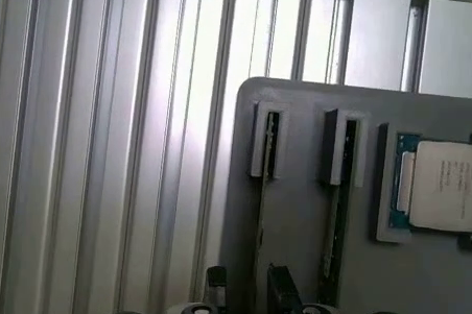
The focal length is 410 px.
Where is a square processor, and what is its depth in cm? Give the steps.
Position in the image: (447, 183)
Endpoints: (443, 230), (453, 142)
Apparent size = √((453 − 443)² + (230 − 142)²) = 89 px
Real size ≈ 4.2 cm
Depth = focal length × real size / apparent size = 410 × 4.2 / 89 = 19.3 cm
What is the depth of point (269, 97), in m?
0.209
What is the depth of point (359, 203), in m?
0.208
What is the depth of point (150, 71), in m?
0.218
